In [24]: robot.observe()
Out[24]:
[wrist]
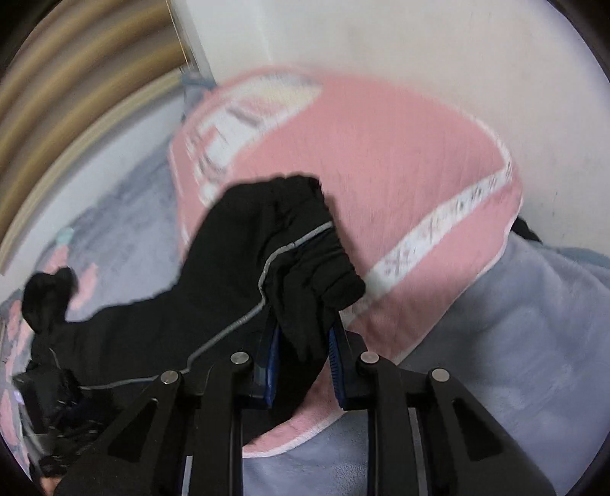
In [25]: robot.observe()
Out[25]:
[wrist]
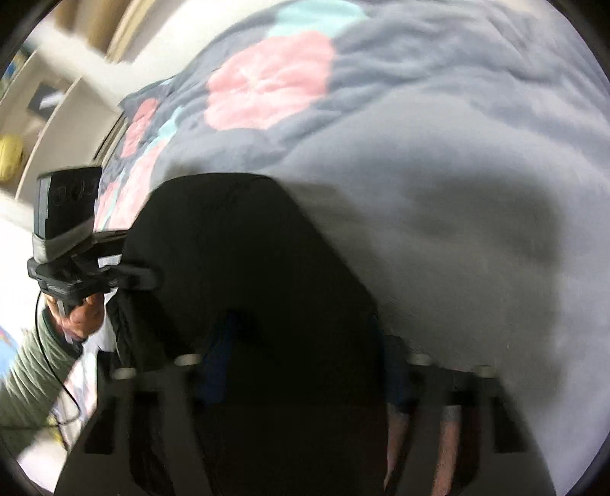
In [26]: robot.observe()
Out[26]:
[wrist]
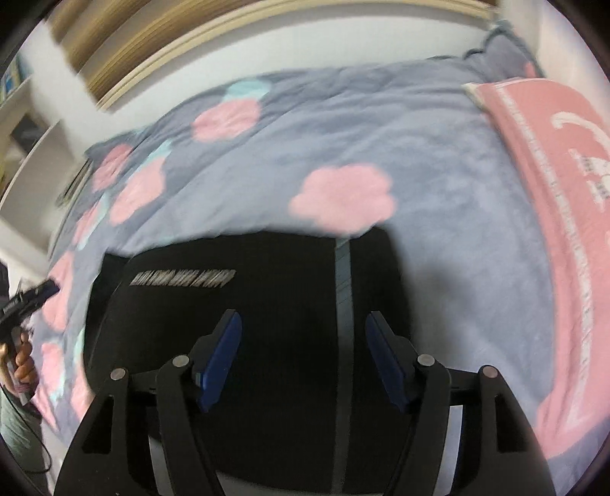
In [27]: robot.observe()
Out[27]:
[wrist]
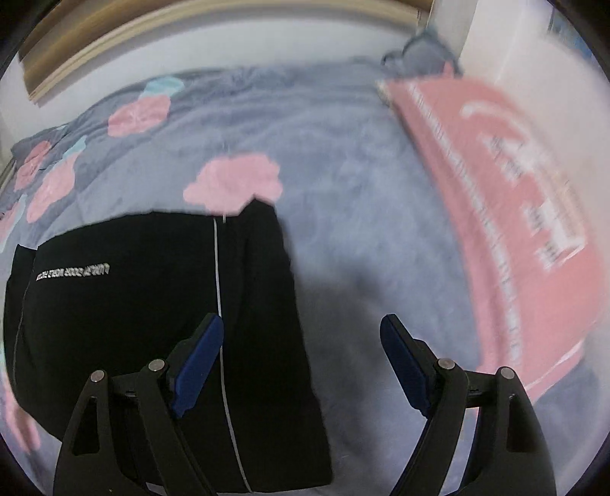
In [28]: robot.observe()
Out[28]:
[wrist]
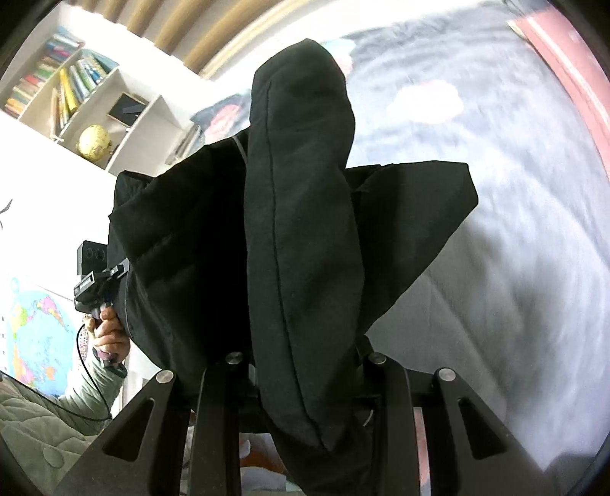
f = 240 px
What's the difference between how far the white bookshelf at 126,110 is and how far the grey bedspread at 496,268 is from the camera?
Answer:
65.6 cm
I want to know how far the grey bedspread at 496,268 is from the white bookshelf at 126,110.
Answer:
161.8 cm
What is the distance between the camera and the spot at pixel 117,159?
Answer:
88.9 cm
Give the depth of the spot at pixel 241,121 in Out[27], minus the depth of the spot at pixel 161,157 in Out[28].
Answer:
-77.2 cm
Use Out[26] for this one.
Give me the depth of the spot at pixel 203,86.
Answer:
58.1 cm
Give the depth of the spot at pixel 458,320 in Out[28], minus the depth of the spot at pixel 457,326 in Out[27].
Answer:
-3.4 cm
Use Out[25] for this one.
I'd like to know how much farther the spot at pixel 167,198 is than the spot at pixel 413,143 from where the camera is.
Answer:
4.7 cm
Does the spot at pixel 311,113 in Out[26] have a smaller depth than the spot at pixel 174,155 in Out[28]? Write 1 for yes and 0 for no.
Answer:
1
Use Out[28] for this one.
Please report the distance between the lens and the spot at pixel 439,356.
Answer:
20.6 cm
